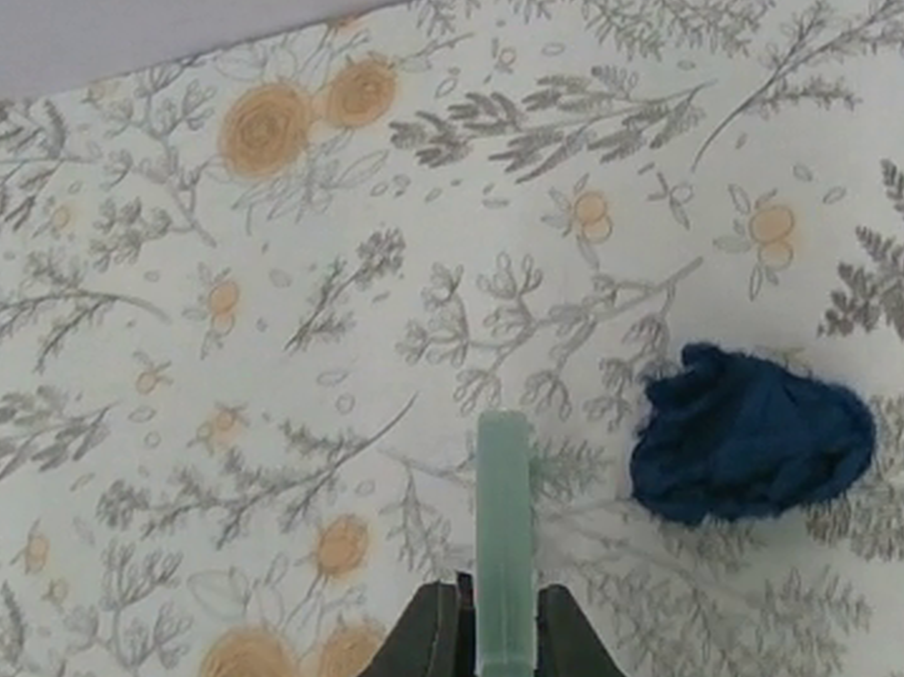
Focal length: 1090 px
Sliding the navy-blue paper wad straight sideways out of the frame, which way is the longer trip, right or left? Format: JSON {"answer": "left"}
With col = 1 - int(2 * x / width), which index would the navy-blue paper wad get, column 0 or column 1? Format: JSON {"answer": "column 0"}
